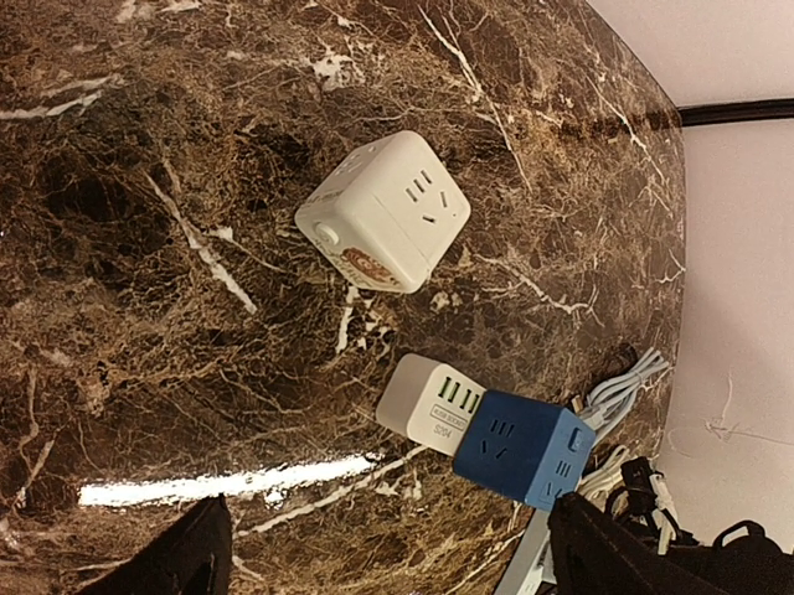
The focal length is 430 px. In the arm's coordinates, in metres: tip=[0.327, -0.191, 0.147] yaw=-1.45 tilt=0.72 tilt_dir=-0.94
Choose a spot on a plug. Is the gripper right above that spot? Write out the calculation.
Plug: pixel (428, 403)
Going straight down, the gripper lands at: (229, 391)
Error right in the image ≈ 0.104 m
Error up in the image ≈ -0.018 m
Image right, in the arm's axes = (cos(yaw), sin(yaw)) = (cos(-1.45), sin(-1.45)) = (0.121, -0.993)
Image up, in the arm's axes = (-sin(yaw), cos(yaw)) = (0.993, 0.121)
Move = error right * image right + error up * image up = 0.104 * (0.121, -0.993) + (-0.018) * (0.993, 0.121) = (-0.005, -0.105) m
Target = tip + move = (0.327, -0.191) + (-0.005, -0.105) = (0.322, -0.296) m
Length of the move = sqrt((-0.005)^2 + (-0.105)^2) = 0.105 m
Lined up (within 0.02 m)? 0.105 >= 0.02, so no
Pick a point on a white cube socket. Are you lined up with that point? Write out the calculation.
White cube socket: pixel (387, 213)
Going straight down, the gripper lands at: (229, 391)
Error right in the image ≈ 0.056 m
Error up in the image ≈ 0.083 m
Image right, in the arm's axes = (cos(yaw), sin(yaw)) = (cos(-1.45), sin(-1.45)) = (0.121, -0.993)
Image up, in the arm's axes = (-sin(yaw), cos(yaw)) = (0.993, 0.121)
Move = error right * image right + error up * image up = 0.056 * (0.121, -0.993) + 0.083 * (0.993, 0.121) = (0.089, -0.046) m
Target = tip + move = (0.327, -0.191) + (0.089, -0.046) = (0.416, -0.237) m
Length of the move = sqrt(0.089^2 + (-0.046)^2) = 0.100 m
Lined up (within 0.02 m)? 0.100 >= 0.02, so no
